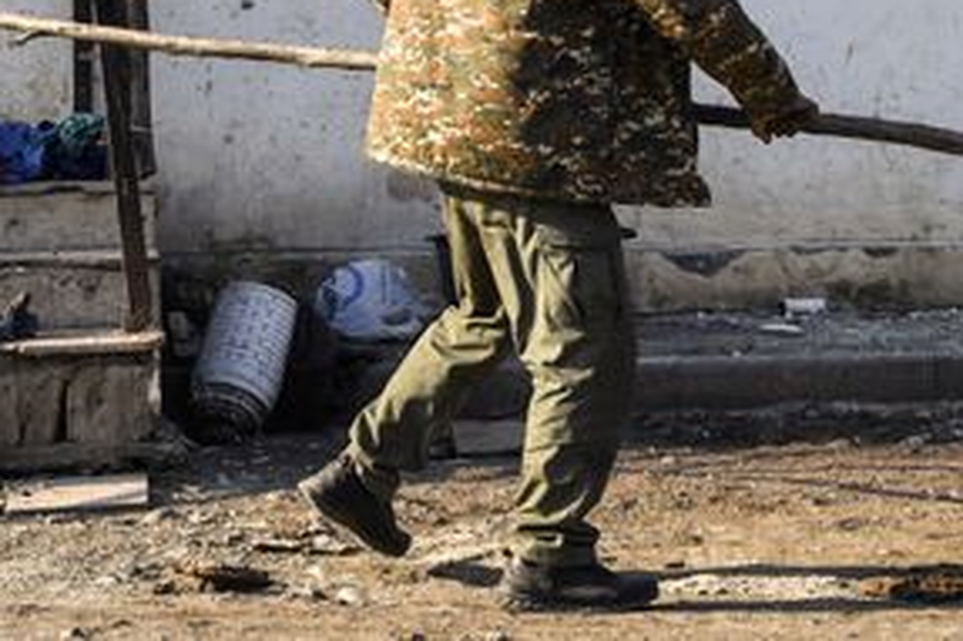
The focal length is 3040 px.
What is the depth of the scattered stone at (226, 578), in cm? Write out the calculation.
Endpoints: (178, 572), (271, 575)
Real size ~ 21.1 cm
Size in the image = sqrt((271 - 178)**2 + (575 - 572)**2) = 93 px
Distance from the camera = focal length * real size / size in the image = 3040 * 21.1 / 93 = 689.7 cm
